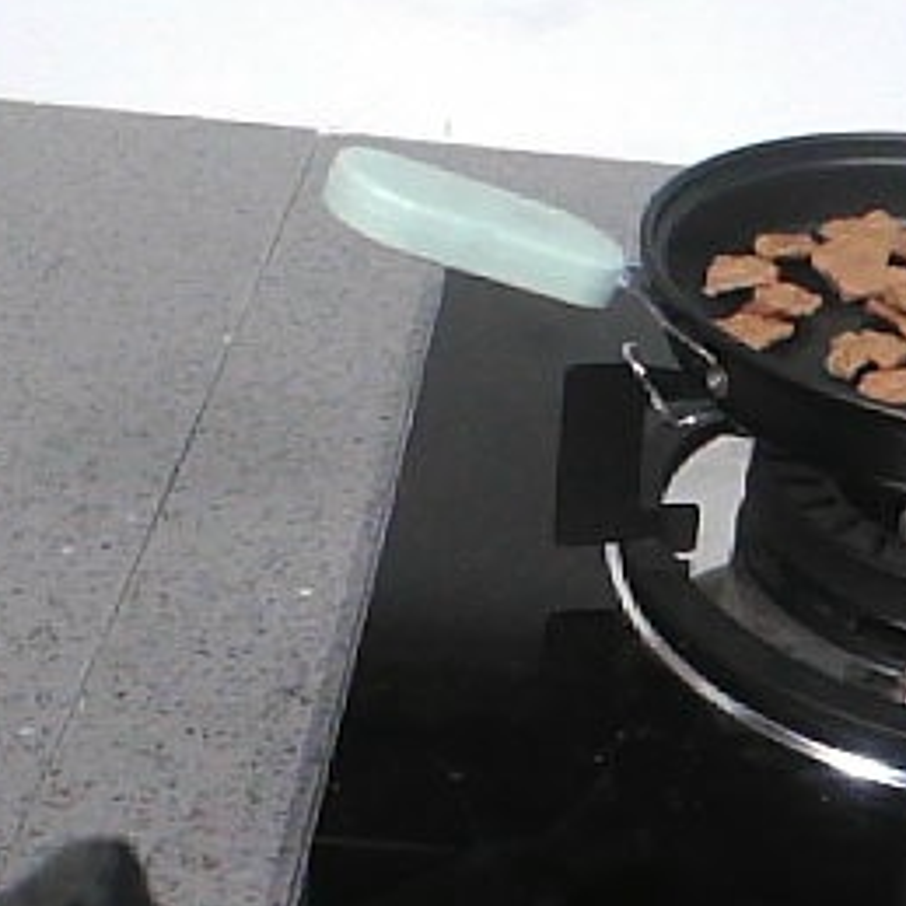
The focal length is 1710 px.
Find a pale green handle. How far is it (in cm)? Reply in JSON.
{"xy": [439, 215], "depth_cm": 33.3}
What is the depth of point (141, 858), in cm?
35.2
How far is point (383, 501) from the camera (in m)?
0.464
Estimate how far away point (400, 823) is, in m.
0.360
